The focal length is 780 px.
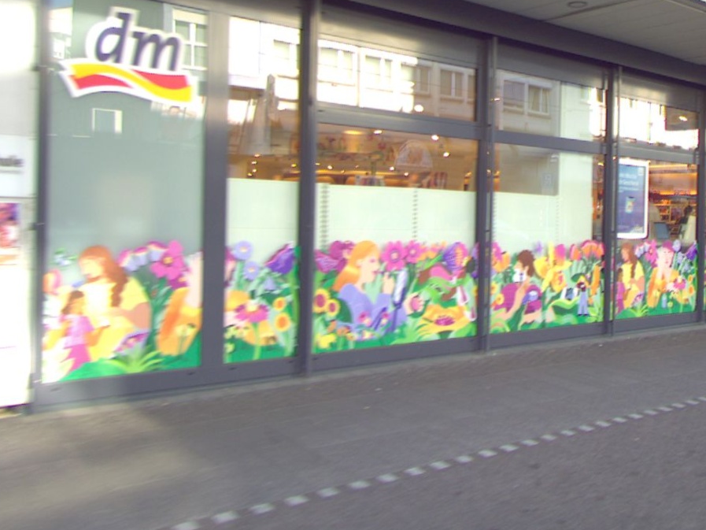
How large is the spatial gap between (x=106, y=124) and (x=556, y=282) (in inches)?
202

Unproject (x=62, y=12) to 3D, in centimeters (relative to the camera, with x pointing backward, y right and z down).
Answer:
(-560, -201, -170)

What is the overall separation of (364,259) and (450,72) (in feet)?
9.30

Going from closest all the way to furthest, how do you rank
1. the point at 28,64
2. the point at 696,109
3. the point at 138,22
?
the point at 28,64 → the point at 138,22 → the point at 696,109

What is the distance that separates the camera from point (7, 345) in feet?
18.2

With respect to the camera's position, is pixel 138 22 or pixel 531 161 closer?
pixel 138 22

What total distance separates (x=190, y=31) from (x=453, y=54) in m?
2.68

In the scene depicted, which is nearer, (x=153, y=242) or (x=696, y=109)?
(x=153, y=242)

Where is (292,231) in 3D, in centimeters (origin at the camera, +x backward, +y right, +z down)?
(-677, -51, -28)

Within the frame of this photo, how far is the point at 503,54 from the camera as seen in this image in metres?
7.90

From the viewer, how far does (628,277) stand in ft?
30.9

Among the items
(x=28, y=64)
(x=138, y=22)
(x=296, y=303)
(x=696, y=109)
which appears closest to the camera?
(x=28, y=64)

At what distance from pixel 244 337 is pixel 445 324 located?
2177mm

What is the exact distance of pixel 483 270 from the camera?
793cm

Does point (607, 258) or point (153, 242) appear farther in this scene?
point (607, 258)

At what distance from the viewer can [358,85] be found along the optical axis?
9.97 meters

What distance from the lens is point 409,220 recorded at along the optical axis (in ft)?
24.6

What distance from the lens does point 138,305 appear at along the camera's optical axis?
19.8 feet

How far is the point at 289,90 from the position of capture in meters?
10.6

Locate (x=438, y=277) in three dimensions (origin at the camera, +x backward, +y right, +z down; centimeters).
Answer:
(-765, 85, 12)

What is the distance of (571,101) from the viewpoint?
8.73 metres

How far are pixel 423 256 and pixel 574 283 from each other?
2290 mm

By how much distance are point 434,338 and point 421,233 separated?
989mm
